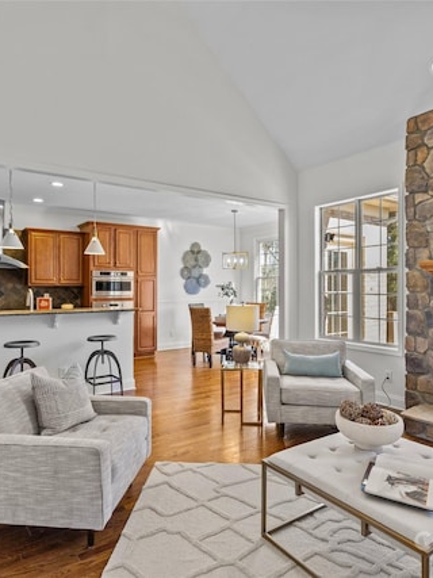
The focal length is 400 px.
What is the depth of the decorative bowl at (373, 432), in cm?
206.6
